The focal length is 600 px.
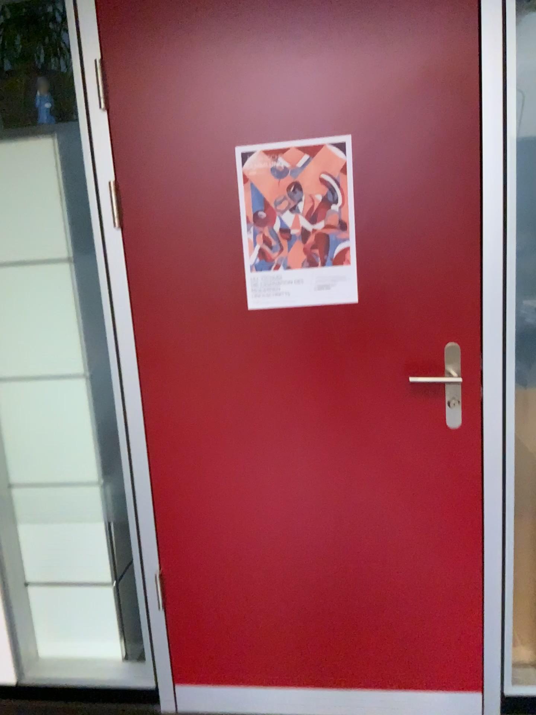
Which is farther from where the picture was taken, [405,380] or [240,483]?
[240,483]

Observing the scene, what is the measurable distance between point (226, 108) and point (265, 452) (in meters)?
0.93

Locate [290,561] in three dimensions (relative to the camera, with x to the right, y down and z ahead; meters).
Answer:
(0.07, 0.62, 1.75)

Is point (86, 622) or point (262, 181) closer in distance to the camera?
point (262, 181)

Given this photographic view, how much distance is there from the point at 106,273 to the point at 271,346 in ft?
1.63

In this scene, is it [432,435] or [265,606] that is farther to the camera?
[265,606]

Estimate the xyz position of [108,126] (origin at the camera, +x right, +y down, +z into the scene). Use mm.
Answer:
(-416, -589, 1574)

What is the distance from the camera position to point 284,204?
1552mm

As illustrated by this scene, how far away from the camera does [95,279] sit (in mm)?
1723

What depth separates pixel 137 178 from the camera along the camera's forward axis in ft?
5.23

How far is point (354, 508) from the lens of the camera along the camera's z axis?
1689 millimetres

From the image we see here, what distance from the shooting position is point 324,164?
1521 mm

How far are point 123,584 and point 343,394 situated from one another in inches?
40.7

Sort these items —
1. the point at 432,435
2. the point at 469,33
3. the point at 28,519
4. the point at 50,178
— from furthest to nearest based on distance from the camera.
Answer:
1. the point at 28,519
2. the point at 50,178
3. the point at 432,435
4. the point at 469,33

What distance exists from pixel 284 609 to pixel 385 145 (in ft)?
4.38

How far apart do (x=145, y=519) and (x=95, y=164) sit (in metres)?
1.02

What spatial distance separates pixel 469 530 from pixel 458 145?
40.4 inches

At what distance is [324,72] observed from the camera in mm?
1482

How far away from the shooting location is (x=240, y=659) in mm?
1827

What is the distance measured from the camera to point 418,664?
175 centimetres

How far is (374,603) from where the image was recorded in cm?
174

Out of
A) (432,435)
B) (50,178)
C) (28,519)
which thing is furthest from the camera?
(28,519)

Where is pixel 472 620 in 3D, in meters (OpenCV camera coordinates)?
(0.58, 0.77, 1.70)
